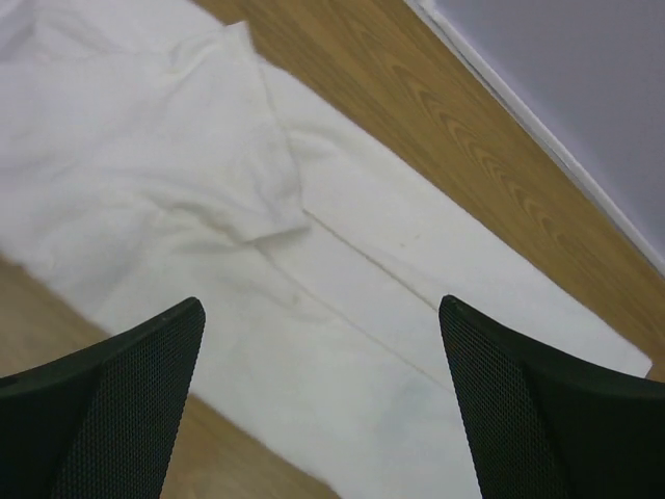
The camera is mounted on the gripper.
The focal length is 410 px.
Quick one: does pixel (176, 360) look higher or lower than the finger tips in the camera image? lower
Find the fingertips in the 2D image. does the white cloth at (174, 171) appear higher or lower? higher
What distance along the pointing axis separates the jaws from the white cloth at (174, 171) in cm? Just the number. 18.1
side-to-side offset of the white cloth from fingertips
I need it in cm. left by 12.3
